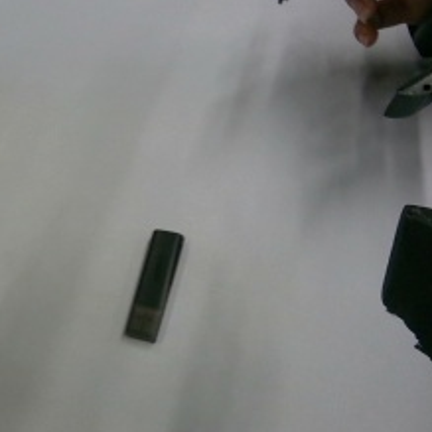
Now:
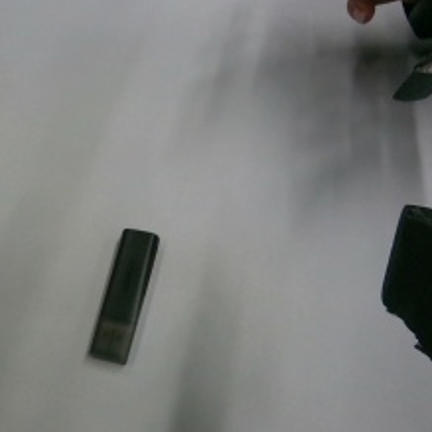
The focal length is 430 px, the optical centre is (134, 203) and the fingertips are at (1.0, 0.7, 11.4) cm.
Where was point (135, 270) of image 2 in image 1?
[163, 265]
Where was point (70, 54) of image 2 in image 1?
[105, 78]
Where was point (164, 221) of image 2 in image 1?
[189, 223]
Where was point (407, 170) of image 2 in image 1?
[409, 176]
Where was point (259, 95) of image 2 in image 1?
[275, 112]
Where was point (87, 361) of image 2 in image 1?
[123, 340]
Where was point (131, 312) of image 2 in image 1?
[160, 299]
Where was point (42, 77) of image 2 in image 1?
[81, 99]
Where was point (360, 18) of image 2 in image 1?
[364, 42]
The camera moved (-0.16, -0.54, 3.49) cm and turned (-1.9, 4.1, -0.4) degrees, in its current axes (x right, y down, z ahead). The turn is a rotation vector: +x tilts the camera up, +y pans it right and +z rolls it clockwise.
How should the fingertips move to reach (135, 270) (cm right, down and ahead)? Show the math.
Match in image 1: (163, 265)
Lens distortion: small
Corrected for the turn = (163, 265) rotated by (1.9, -4.1, 0.4) degrees = (132, 250)
Disparity in y = 250 − 270 = -20 px
Pixels from centre = 250 − 203 = 47 px
Depth = (focal length × move down − pixels from centre × move ahead) ÷ disparity = (430 × (-0.54) − 47 × 3.49) ÷ (-20) = (-232.2 − 164.03) ÷ (-20) = -396.23 ÷ (-20) = 19.8 cm
Right of the camera = (x − centre x) × depth ÷ focal length = (135 − 134) × 19.8 ÷ 430 = 0.0 cm
Down from the camera = (y − centre y) × depth ÷ focal length = (270 − 203) × 19.8 ÷ 430 = 3.1 cm
From the fingertips = (right, down, depth) − fingertips = (0.0, 3.1, 19.8) − (1.0, 0.7, 11.4) = (-1.0, 2.4, 8.4) cm
Would closing now pinch that exact spot? no
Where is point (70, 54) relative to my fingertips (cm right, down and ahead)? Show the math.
Match in image 1: (105, 78)
Lens distortion: small
Corrected for the turn = (105, 78) rotated by (1.9, -4.1, 0.4) degrees = (74, 61)
Disparity in y = 61 − 54 = 7 px, too small to triangulate
Depth by eye ≈ 30.4 cm
Right of the camera = (x − centre x) × depth ÷ focal length = (70 − 134) × 30.4 ÷ 430 = -4.5 cm
Down from the camera = (y − centre y) × depth ÷ focal length = (54 − 203) × 30.4 ÷ 430 = -10.5 cm
From the fingertips = (right, down, depth) − fingertips = (-4.5, -10.5, 30.4) − (1.0, 0.7, 11.4) = (-5.5, -11.2, 19.0) cm
Would closing now pinch that exact spot? no
